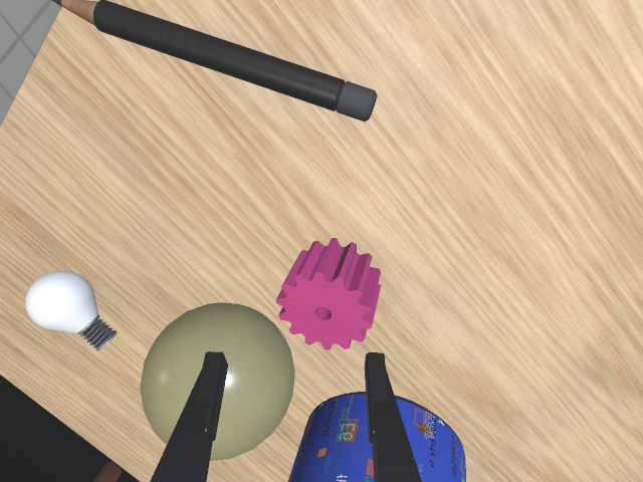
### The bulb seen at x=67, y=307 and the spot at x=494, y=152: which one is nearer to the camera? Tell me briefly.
I'd say the spot at x=494, y=152.

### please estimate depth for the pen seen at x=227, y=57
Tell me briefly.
Estimated at 118 millimeters.

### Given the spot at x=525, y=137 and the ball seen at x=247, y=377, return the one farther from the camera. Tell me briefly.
The ball seen at x=247, y=377 sits farther back.

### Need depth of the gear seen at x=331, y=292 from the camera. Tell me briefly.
About 135 millimeters.

